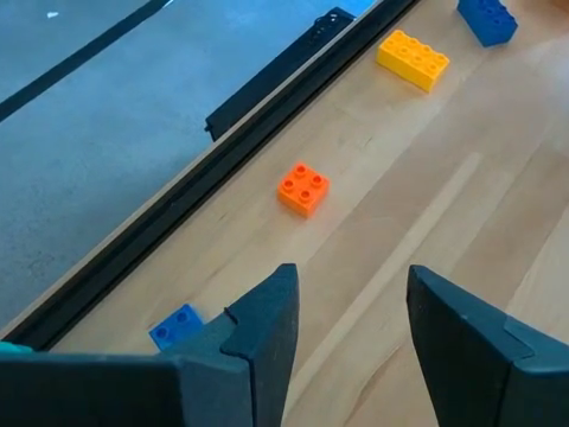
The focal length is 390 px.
**In this image, is the blue block at (179, 326) less than 20 inches from the tips of the fingers?**
yes

**Determine the axial distance between the fingertips and the yellow block at (406, 57). In inches, please. Tell me briefly.**
12.3 inches.

**Quick one: fingertip distance to the orange block at (304, 187) (inches)? Answer in a sentence.**
I estimate 8.3 inches.

**Determine whether the gripper is lined up with the yellow block at (406, 57) to a tolerance of 2 inches.**
no

